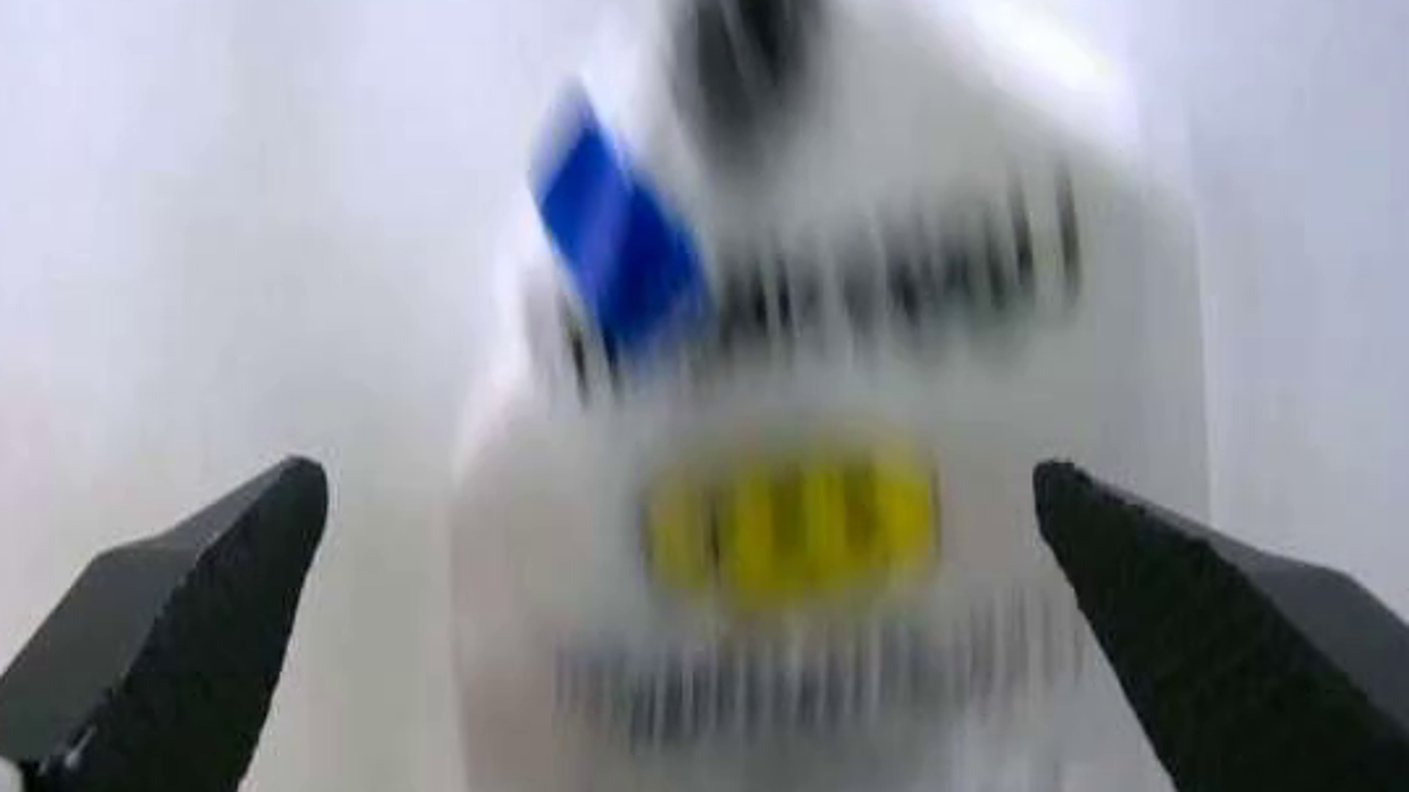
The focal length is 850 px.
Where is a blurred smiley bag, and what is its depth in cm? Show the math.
Position in the image: (829, 513)
Endpoints: (503, 323), (1202, 479)
Apparent span = sqrt((1202 - 503)^2 + (479 - 323)^2) = 716 px
Actual span: about 32.0 cm
Distance = focal length * actual span / apparent span = 850 * 32.0 / 716 = 38.0 cm
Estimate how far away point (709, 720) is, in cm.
42.3
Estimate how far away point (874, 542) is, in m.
0.412
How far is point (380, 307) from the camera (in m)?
0.518
